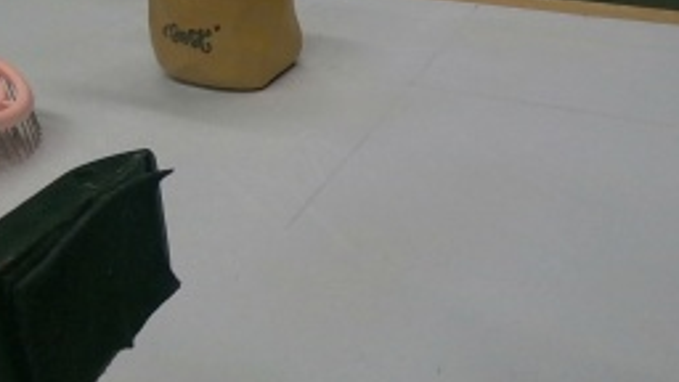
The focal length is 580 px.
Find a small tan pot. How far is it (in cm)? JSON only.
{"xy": [226, 35], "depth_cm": 30.3}
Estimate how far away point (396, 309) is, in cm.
18.9
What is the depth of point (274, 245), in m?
0.22
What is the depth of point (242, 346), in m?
0.18
